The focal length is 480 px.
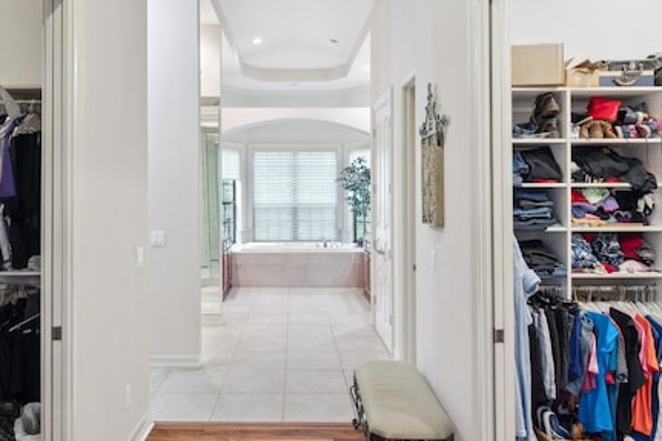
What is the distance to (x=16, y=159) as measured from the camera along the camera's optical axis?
2120 mm

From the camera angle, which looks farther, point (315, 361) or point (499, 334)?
point (315, 361)

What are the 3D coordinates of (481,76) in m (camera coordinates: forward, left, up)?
(1.95, -0.59, 0.58)

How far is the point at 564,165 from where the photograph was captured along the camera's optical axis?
9.50 feet

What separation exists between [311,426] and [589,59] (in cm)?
289

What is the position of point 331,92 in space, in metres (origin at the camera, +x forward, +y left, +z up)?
(8.37, 0.02, 2.24)

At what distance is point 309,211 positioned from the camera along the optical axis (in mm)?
9555

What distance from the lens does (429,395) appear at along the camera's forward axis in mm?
2491

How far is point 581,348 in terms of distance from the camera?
2.71 m

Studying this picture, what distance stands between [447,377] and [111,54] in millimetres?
2236

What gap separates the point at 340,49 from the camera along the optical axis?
6610mm

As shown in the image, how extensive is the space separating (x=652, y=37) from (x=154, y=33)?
3.61m

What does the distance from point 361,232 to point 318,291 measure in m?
1.67

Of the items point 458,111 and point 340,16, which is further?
point 340,16

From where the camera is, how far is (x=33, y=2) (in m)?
2.67

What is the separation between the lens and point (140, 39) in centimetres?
263

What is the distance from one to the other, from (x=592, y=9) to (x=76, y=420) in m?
3.72

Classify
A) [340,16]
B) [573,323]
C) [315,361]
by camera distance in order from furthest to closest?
1. [340,16]
2. [315,361]
3. [573,323]

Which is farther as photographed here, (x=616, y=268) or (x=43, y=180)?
(x=616, y=268)

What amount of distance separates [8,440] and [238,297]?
15.5 feet

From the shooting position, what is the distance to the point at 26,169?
212cm

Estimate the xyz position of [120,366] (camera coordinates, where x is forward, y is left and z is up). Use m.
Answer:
(2.44, 1.07, -0.74)

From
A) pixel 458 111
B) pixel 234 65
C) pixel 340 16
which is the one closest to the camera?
pixel 458 111
